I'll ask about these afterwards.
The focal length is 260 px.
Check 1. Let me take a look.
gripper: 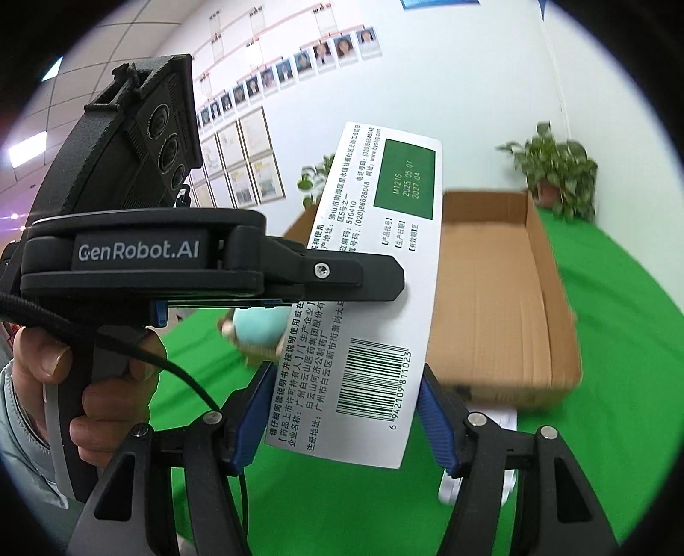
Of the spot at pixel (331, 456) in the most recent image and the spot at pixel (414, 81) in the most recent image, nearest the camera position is the spot at pixel (331, 456) in the most recent image.
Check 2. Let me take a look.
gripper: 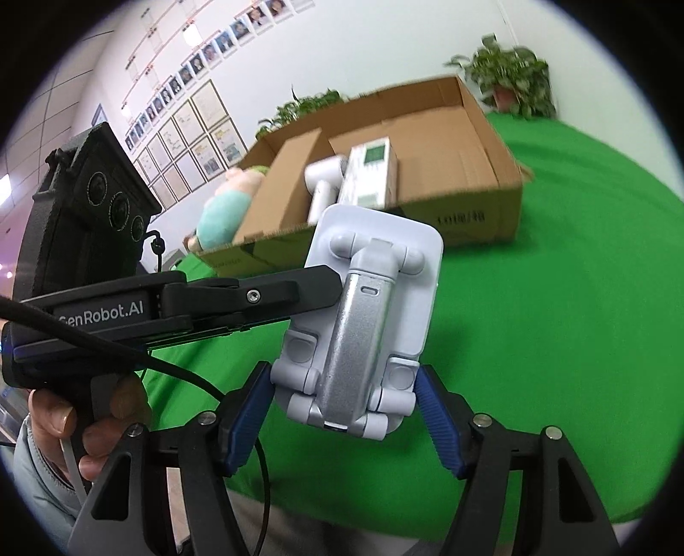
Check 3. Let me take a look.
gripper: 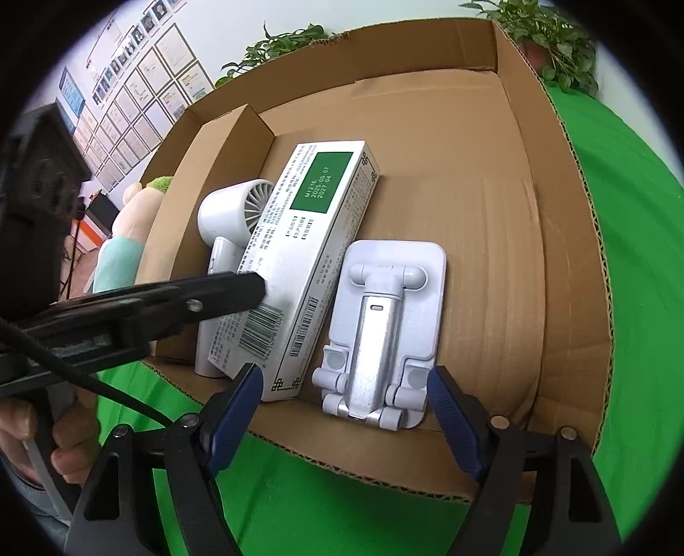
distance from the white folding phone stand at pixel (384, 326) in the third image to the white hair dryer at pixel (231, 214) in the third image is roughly 121 millimeters
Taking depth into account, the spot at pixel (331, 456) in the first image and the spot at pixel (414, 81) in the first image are 1626 millimeters apart.
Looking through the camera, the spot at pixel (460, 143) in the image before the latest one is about 311 millimeters away.
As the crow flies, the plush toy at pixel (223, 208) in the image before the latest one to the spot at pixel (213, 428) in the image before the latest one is 336 millimeters.
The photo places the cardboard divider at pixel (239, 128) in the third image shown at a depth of 193 millimeters.
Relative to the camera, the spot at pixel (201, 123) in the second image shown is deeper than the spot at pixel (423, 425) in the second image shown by 1359 millimeters.
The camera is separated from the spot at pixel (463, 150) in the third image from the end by 1135 millimeters.
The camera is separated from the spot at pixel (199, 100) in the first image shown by 1692 millimeters.
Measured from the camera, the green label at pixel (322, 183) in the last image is 147 millimeters away.
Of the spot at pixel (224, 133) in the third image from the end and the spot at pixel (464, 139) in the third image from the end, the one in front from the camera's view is the spot at pixel (464, 139) in the third image from the end.
